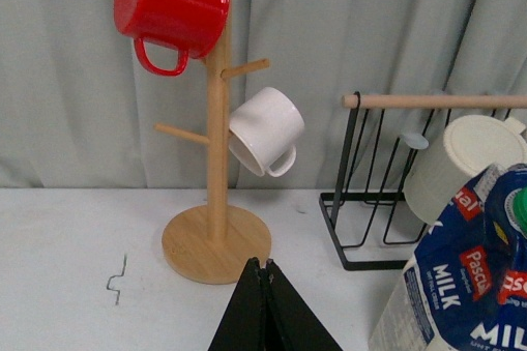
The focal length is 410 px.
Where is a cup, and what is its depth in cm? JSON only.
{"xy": [267, 124], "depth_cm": 40.6}
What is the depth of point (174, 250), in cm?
46.0
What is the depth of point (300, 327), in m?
0.074
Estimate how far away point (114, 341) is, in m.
0.379
